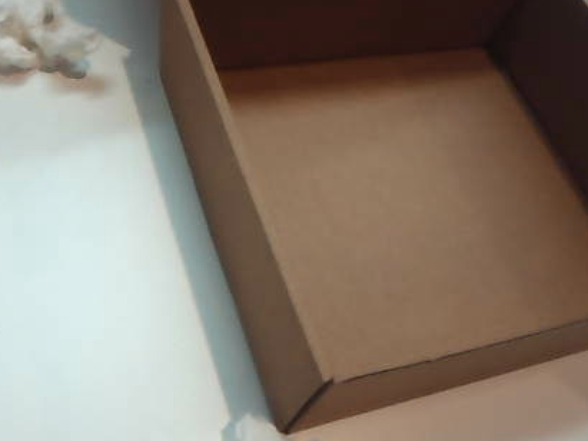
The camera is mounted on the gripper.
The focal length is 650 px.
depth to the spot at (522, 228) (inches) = 13
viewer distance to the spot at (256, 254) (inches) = 9
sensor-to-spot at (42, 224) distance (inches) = 10
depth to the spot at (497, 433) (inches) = 11
